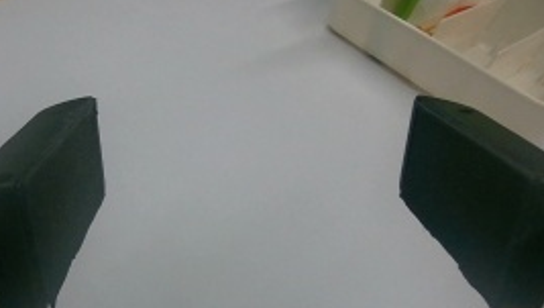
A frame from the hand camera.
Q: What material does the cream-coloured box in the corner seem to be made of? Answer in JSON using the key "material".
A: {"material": "plastic"}
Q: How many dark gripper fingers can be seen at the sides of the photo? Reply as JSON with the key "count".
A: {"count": 2}
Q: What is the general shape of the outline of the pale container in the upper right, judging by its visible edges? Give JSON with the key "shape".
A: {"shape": "rectangular"}
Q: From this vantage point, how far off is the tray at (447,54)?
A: 36.1 cm
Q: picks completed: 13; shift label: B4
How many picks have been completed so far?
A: 13 picks
